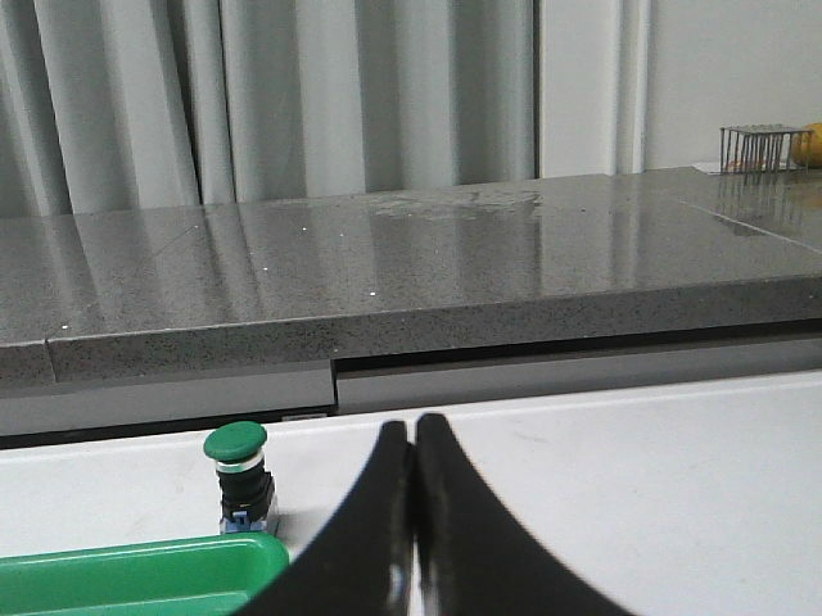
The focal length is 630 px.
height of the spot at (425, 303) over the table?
0.096 m
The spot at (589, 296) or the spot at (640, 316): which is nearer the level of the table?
the spot at (640, 316)
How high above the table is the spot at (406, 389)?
0.015 m
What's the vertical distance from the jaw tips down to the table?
0.216 m
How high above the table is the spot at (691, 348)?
0.029 m
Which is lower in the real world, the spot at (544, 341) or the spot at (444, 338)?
the spot at (544, 341)
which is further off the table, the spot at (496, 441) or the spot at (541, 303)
the spot at (541, 303)
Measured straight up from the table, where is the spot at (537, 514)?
0.000 m
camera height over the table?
0.285 m
